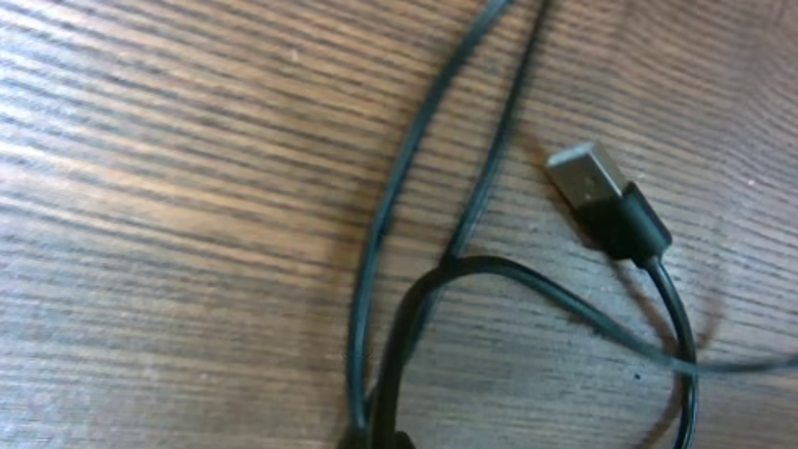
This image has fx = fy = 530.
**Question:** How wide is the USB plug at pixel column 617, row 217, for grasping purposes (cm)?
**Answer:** Approximately 1.4 cm

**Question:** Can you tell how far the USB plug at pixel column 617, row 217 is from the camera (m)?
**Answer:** Approximately 0.115 m

